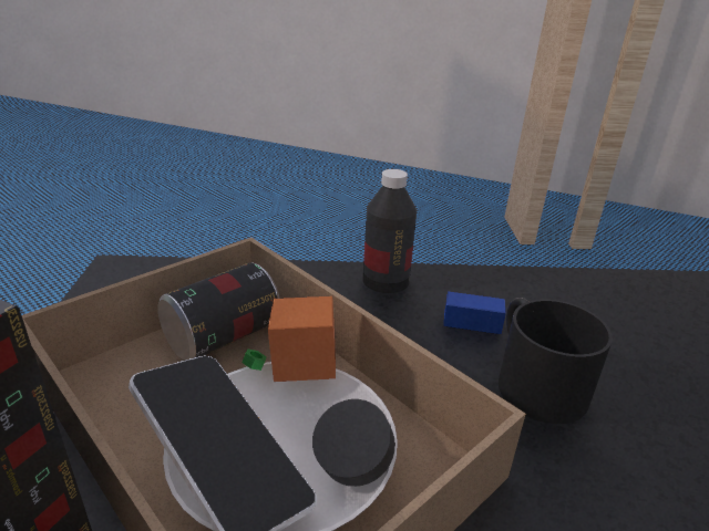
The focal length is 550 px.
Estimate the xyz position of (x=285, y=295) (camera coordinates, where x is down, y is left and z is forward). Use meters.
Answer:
(0.035, 0.080, 0.635)

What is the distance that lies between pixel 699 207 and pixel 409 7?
1630 millimetres

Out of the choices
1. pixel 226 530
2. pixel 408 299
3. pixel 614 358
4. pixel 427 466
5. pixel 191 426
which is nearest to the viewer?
pixel 226 530

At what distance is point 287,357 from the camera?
0.482 metres

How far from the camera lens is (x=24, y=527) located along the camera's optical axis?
12.51 inches

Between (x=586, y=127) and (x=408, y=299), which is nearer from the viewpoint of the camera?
(x=408, y=299)

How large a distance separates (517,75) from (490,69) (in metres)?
0.132

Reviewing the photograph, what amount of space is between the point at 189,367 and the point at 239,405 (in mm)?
53

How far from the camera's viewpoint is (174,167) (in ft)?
9.162

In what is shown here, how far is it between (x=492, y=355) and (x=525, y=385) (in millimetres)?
91

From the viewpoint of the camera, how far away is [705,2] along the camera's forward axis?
216.3 cm

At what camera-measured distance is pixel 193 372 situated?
17.71 inches

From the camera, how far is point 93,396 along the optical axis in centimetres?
52.3

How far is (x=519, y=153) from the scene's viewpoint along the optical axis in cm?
225.2

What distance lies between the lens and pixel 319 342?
476 millimetres

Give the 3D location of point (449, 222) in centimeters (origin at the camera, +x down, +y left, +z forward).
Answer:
(-18.4, -40.8, 236.1)

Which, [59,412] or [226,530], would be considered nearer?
[226,530]
